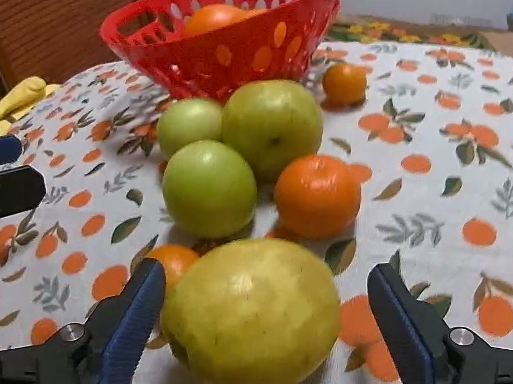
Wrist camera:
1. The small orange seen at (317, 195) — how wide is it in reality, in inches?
1.7in
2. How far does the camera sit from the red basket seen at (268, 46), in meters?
0.235m
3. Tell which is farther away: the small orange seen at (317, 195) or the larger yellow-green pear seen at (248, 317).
the small orange
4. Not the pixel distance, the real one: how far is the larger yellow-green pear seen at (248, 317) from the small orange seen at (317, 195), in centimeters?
8.1cm
